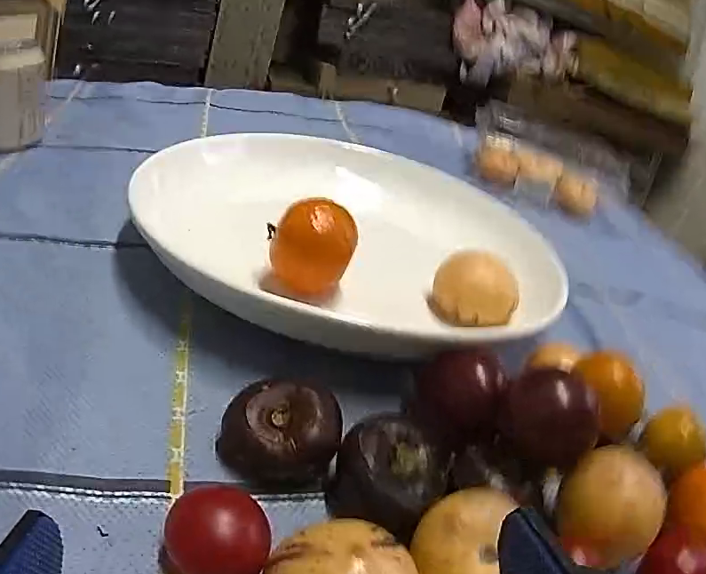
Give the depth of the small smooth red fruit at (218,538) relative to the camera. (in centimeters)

13.5 centimeters.

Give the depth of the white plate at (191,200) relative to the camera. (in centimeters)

33.6 centimeters.

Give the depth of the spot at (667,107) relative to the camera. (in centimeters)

144.9 centimeters.

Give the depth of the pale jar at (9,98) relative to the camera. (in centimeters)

35.5 centimeters.

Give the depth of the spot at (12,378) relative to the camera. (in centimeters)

19.2 centimeters.

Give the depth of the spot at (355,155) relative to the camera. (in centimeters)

42.2 centimeters.

